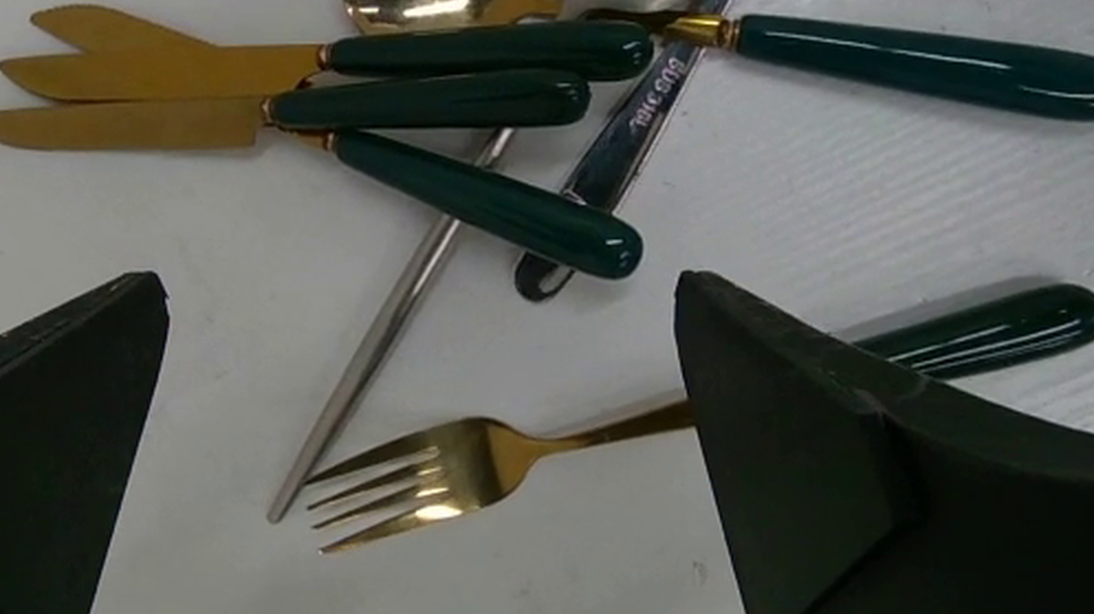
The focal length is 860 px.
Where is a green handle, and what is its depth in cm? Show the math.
Position in the image: (584, 238)
Edge pixels: (336, 147), (640, 259)
Apparent size = sqrt((640 - 336)**2 + (259 - 147)**2) = 324 px
Real size ~ 8.0 cm
Distance = focal length * real size / apparent size = 860 * 8.0 / 324 = 21.2 cm
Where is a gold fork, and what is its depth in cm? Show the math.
Position in the image: (463, 465)
Edge pixels: (487, 419), (510, 490)
Apparent size = sqrt((510 - 487)**2 + (490 - 419)**2) = 75 px
Real size ~ 1.9 cm
Distance = focal length * real size / apparent size = 860 * 1.9 / 75 = 21.8 cm
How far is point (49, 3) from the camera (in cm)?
26.3
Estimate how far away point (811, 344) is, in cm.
10.5
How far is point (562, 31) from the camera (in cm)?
20.0
